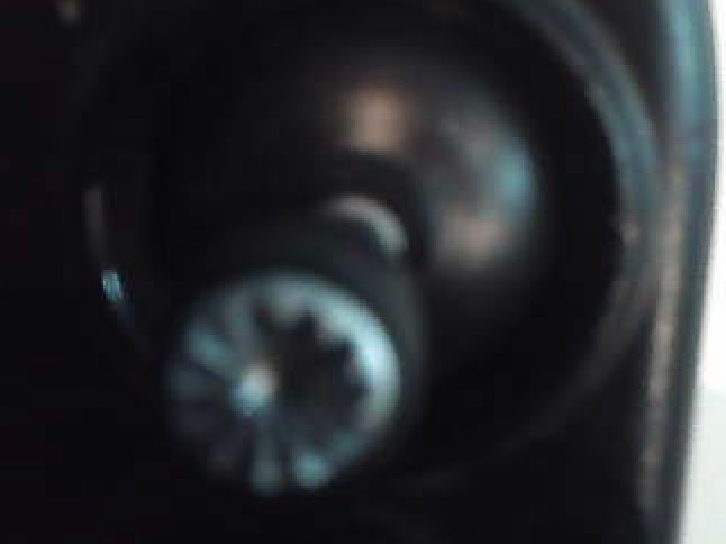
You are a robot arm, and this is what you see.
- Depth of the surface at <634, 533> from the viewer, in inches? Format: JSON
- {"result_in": 2.5}
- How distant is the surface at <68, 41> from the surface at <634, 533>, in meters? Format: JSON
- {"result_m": 0.047}
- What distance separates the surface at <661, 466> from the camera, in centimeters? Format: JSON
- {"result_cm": 6.2}
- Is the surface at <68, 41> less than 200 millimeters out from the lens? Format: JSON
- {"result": true}
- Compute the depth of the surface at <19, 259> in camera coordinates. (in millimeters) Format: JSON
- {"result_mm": 71}
